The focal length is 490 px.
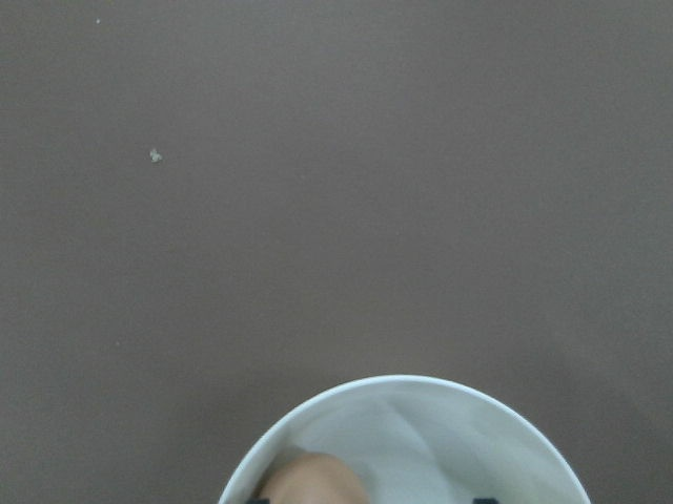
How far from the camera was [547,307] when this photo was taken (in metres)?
0.203

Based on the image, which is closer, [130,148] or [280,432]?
[280,432]

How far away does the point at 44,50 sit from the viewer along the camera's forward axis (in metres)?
0.217

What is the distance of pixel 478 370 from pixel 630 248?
3.28 inches

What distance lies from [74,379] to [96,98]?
0.120 m

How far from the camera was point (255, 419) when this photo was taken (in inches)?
7.69

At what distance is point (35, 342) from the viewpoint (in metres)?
0.199

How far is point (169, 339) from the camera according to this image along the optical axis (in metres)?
0.199

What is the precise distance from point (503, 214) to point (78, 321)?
0.598 ft

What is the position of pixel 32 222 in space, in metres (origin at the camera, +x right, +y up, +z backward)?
(-0.129, 0.014, -0.206)

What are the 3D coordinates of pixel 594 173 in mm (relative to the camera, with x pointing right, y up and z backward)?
(111, 35, -211)

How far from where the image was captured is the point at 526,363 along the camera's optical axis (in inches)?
7.85

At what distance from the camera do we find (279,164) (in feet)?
0.691

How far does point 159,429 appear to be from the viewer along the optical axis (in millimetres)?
194

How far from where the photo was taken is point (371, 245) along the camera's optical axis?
0.206 meters

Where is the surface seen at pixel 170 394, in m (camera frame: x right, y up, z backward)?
(-0.067, -0.056, -0.196)

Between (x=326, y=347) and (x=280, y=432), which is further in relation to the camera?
(x=326, y=347)

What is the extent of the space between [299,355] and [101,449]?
0.086 meters

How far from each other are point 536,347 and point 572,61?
12.8 cm

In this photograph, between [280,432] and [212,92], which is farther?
[212,92]

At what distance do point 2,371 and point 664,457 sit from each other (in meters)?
0.268
